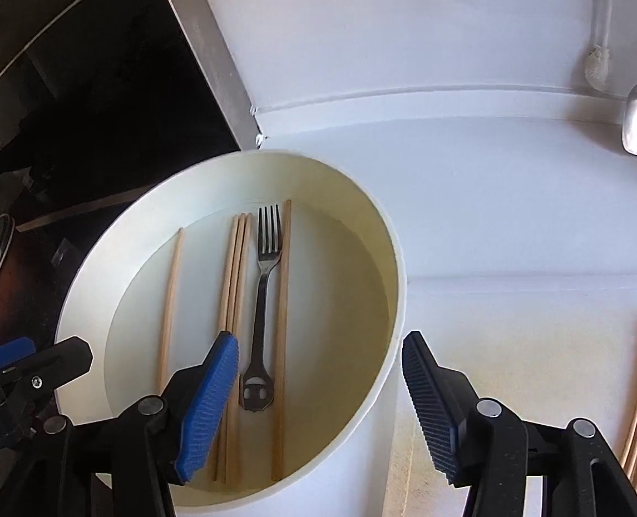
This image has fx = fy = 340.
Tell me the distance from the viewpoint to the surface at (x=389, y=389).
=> ~21.6 cm.
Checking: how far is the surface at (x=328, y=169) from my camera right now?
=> ~25.1 cm.
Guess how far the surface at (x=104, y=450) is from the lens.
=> ~6.0 cm.
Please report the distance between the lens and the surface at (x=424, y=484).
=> ~16.9 cm.
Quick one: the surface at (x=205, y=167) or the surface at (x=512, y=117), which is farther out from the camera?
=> The surface at (x=512, y=117).
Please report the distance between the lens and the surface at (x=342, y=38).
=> ~33.1 cm.
